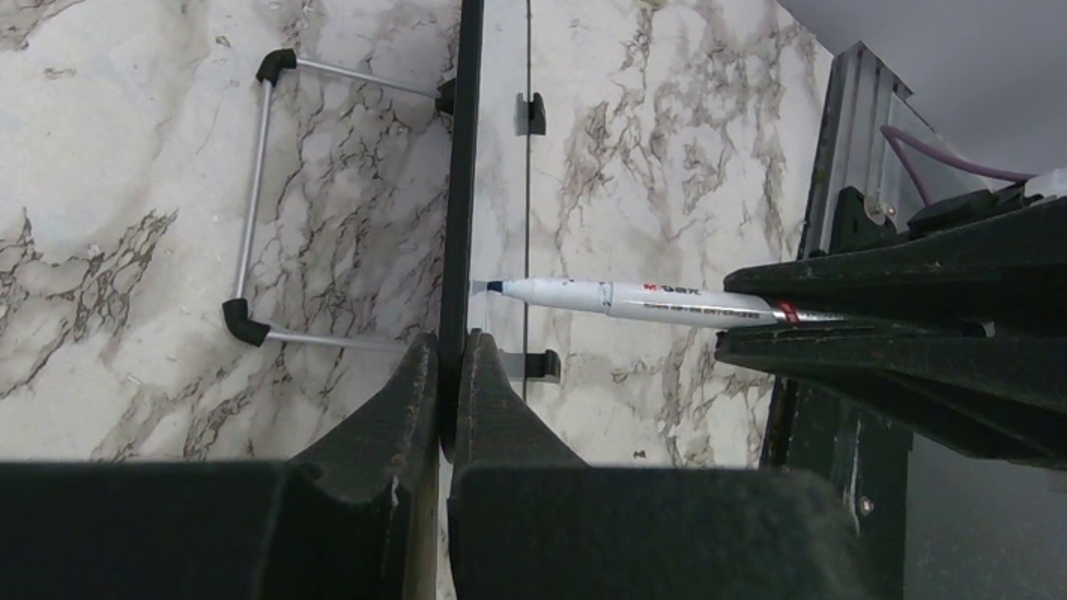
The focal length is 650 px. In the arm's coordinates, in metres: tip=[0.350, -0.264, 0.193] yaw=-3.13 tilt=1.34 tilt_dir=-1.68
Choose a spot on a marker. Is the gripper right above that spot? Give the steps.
Marker: at (646, 303)
Spot straight below the gripper: (293, 457)
Gap right in the picture ≈ 0.050 m
Gap up in the picture ≈ 0.017 m
Picture right, in the arm's axes = (cos(yaw), sin(yaw)) = (cos(-3.13), sin(-3.13)) = (-1.000, -0.012)
Picture up, in the arm's axes = (-sin(yaw), cos(yaw)) = (0.012, -1.000)
Move = gap right * picture right + gap up * picture up = 0.050 * (-1.000, -0.012) + 0.017 * (0.012, -1.000) = (-0.050, -0.018) m
New position = tip + move = (0.350, -0.264) + (-0.050, -0.018) = (0.300, -0.282) m
Distance to move = sqrt((-0.050)^2 + (-0.018)^2) = 0.053 m
Lined up (within 0.02 m)? 0.053 >= 0.02, so no
